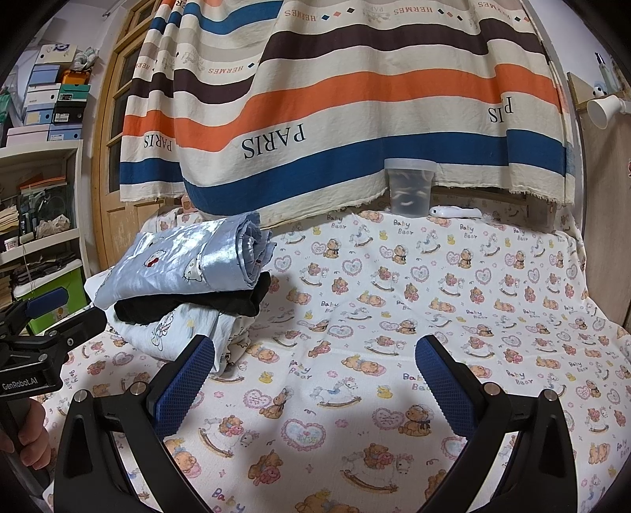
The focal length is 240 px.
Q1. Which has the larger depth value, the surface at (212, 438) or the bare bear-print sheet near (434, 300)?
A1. The bare bear-print sheet near (434, 300).

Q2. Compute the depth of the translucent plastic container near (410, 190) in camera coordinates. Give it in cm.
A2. 40.4 centimetres.

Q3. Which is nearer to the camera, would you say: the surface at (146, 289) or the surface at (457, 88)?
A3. The surface at (146, 289).

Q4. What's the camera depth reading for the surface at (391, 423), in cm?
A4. 16.9 centimetres.

